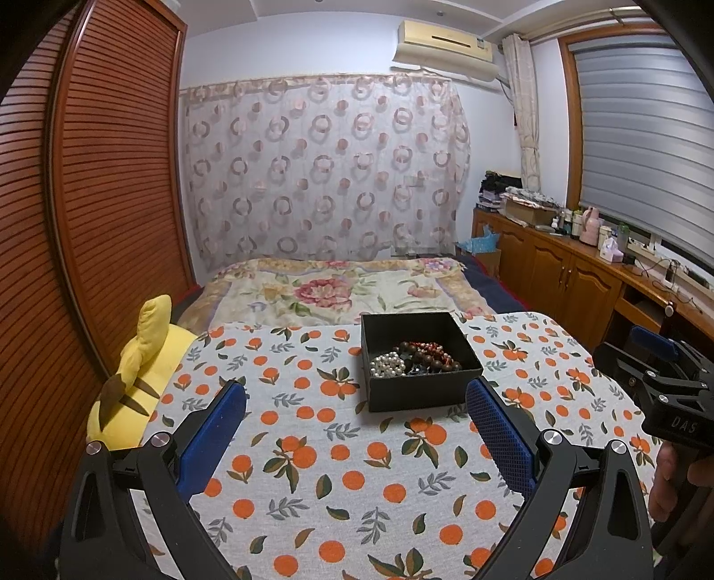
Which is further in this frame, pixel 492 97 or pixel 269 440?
pixel 492 97

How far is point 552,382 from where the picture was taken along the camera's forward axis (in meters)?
0.32

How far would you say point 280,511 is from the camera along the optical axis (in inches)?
7.27

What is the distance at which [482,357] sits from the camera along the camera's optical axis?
0.38 meters

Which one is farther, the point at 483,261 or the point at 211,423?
the point at 483,261

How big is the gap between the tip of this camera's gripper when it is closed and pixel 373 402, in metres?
0.17

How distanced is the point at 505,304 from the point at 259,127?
2.01 meters

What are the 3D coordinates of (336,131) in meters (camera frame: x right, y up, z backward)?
(-0.150, 1.298, -1.776)

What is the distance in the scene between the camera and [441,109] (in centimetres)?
173.3

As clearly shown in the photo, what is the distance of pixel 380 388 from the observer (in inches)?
10.83

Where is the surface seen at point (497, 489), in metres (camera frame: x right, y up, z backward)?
(0.137, -0.180, -0.195)

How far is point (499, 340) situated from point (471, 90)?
7.822 ft

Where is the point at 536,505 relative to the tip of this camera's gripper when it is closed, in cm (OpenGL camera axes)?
(4.0, -0.9, 9.3)

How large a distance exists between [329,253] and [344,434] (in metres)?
2.02

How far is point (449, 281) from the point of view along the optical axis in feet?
4.29

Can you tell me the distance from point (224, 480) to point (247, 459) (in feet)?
0.12

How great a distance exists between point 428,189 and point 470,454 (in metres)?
2.15

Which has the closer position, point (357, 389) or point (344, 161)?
point (357, 389)

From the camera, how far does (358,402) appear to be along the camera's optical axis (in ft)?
1.02

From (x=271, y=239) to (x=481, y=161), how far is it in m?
1.91

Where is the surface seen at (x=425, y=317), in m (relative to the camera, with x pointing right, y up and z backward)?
(0.098, -0.019, -0.383)

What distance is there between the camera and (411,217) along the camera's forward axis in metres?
2.14

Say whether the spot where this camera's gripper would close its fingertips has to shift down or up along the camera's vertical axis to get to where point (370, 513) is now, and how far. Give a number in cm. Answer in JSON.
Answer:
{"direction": "down", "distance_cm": 14.8}

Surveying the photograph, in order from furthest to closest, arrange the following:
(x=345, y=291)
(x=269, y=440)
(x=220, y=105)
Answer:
(x=220, y=105) → (x=345, y=291) → (x=269, y=440)

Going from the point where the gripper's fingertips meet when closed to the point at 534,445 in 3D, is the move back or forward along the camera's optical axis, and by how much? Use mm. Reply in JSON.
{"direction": "back", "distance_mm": 71}

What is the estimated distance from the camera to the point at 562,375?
1.066 feet

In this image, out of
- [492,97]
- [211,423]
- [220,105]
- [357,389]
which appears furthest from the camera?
[492,97]
